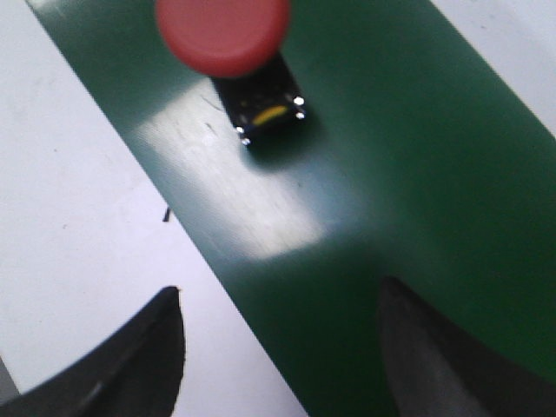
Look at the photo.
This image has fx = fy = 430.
Say the depth of the point at (520,58). Use cm.
25.2 centimeters from the camera.
Which sits in front relative to the camera, the point at (394,347) or the point at (513,52)?
The point at (394,347) is nearer.
Which has the larger distance to the camera, the point at (497,365) or the point at (393,91)?
It would be the point at (393,91).
Which object lies further away from the lens, the point at (437,29) or the point at (195,44)?
The point at (437,29), by depth.
Say how far the point at (393,91) is from the point at (195,44). Use cm.
It's about 11.8 centimeters.
Quick check: how far is the point at (394,347) from the point at (497,365)? Use cm.
Estimated: 3.0 centimeters.
